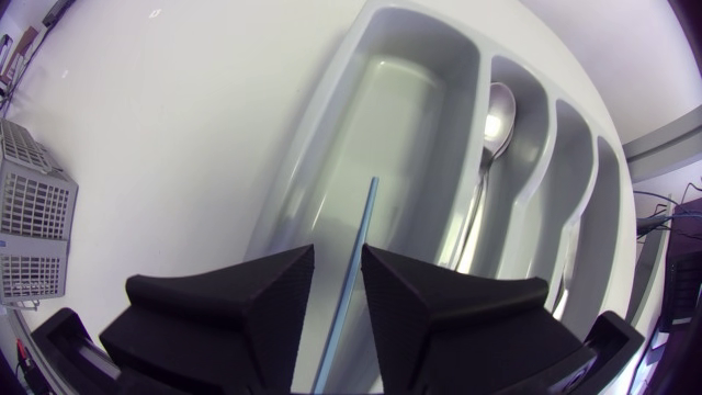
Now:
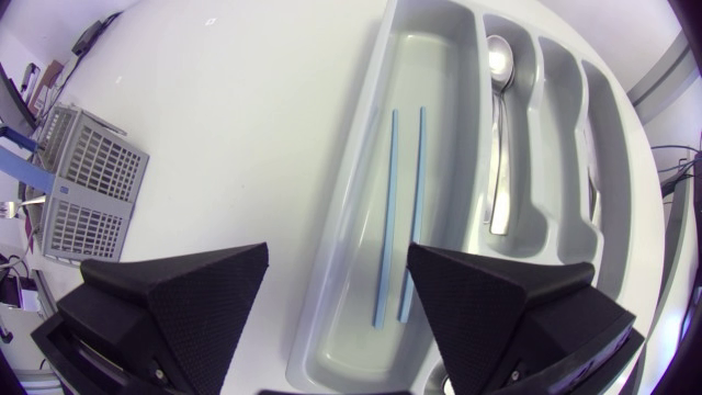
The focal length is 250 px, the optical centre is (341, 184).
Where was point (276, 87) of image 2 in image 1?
[200, 122]
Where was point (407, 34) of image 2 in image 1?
[380, 59]
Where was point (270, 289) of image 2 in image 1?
hidden
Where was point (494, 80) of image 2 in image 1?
[484, 147]
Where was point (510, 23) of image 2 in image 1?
[526, 75]
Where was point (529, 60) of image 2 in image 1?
[535, 125]
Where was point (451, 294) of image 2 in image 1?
on the gripper
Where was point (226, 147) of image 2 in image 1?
[144, 198]
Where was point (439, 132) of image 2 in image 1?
[394, 217]
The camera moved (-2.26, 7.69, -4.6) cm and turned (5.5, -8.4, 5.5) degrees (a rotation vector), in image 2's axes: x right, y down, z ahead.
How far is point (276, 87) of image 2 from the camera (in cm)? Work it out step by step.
In image 1: (200, 122)
Lens distortion: too large to triangulate
Depth by eye ≈ 23.4 cm
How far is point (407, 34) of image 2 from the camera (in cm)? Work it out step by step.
In image 1: (380, 59)
Lens distortion: too large to triangulate
Depth by eye ≈ 23.1 cm
